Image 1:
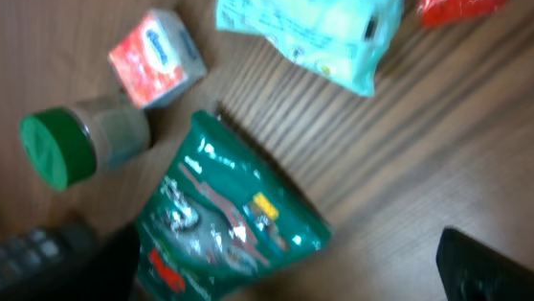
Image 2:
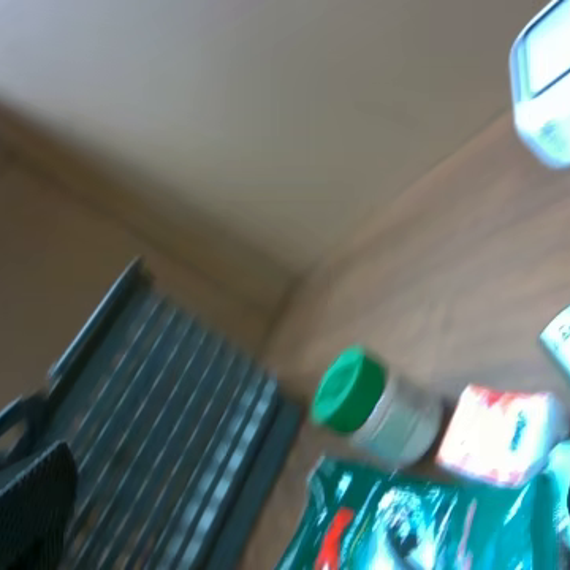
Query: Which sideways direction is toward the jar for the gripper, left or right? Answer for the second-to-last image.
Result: left
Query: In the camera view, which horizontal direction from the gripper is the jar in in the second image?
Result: right
